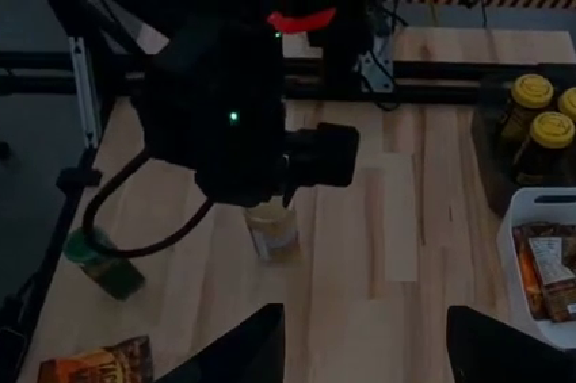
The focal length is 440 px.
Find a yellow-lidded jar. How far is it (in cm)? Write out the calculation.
Position in the image: (548, 141)
Edges: (524, 140), (560, 158)
Apparent size = √((560 − 524)² + (158 − 140)²) = 40 px
Actual size ≈ 5.0 cm
Depth = focal length × actual size / apparent size = 440 × 5.0 / 40 = 55.0 cm
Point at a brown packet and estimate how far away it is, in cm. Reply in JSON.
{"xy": [575, 295], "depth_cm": 52.3}
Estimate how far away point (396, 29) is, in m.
0.788
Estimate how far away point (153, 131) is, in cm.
27.7
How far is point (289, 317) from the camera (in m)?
0.540
